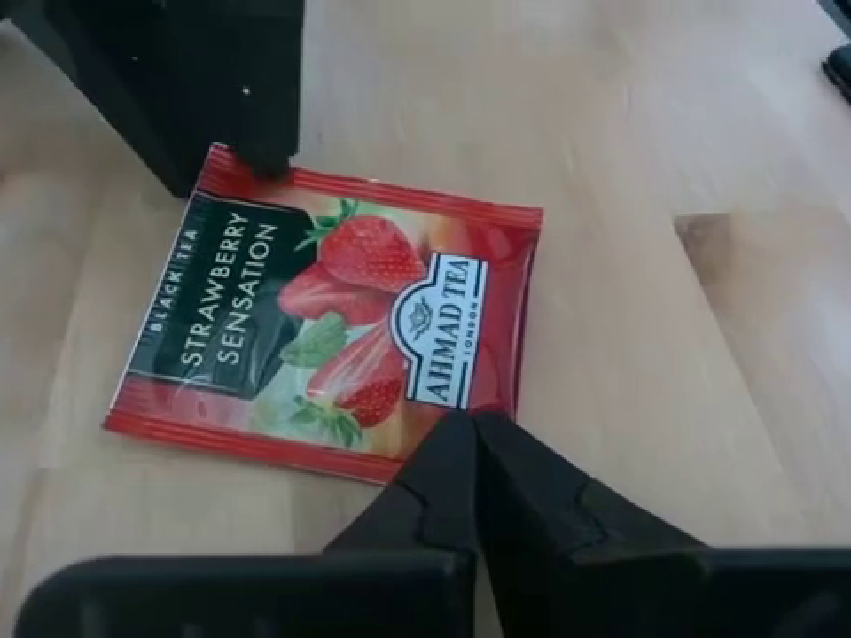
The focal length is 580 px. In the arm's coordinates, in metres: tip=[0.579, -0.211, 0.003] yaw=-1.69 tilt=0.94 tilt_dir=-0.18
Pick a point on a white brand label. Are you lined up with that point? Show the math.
White brand label: at (445, 334)
Going straight down, the gripper lands at: (465, 424)
Offset right in the image ~ -0.004 m
Offset up in the image ~ 0.016 m
Image right, in the arm's axes = (cos(yaw), sin(yaw)) = (cos(-1.69), sin(-1.69)) = (-0.119, -0.993)
Image up, in the arm's axes = (-sin(yaw), cos(yaw)) = (0.993, -0.119)
Move = offset right * image right + offset up * image up = -0.004 * (-0.119, -0.993) + 0.016 * (0.993, -0.119) = (0.016, 0.002) m
New position = tip + move = (0.579, -0.211) + (0.016, 0.002) = (0.595, -0.209) m
Length of the move = sqrt(0.016**2 + 0.002**2) = 0.016 m
Lined up (within 0.02 m)? 0.016 < 0.02, so yes
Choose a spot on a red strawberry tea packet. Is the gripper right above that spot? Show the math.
Red strawberry tea packet: at (328, 319)
Going straight down, the gripper lands at: (465, 424)
Offset right in the image ~ -0.027 m
Offset up in the image ~ 0.018 m
Image right, in the arm's axes = (cos(yaw), sin(yaw)) = (cos(-1.69), sin(-1.69)) = (-0.119, -0.993)
Image up, in the arm's axes = (-sin(yaw), cos(yaw)) = (0.993, -0.119)
Move = offset right * image right + offset up * image up = -0.027 * (-0.119, -0.993) + 0.018 * (0.993, -0.119) = (0.021, 0.025) m
New position = tip + move = (0.579, -0.211) + (0.021, 0.025) = (0.600, -0.186) m
Length of the move = sqrt(0.021**2 + 0.025**2) = 0.033 m
Lined up (within 0.02 m)? 0.033 >= 0.02, so no
